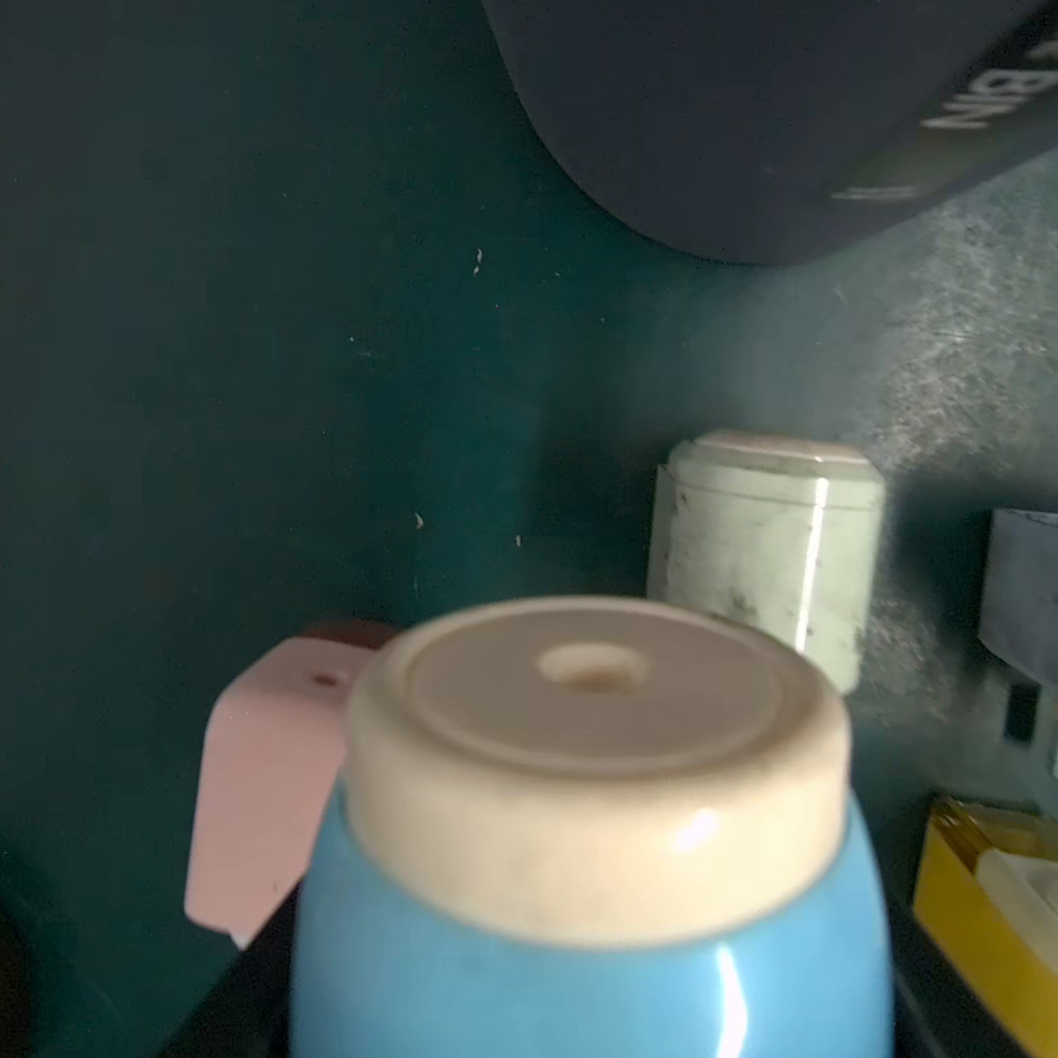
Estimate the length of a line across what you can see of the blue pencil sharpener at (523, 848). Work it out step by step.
Real size ≈ 5.6 cm
Endpoints: (315, 848), (871, 848)
Size in pixels = 871 - 315 = 556 px
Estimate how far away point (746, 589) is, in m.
0.17
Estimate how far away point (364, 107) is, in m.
0.25
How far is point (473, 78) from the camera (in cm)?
24.5
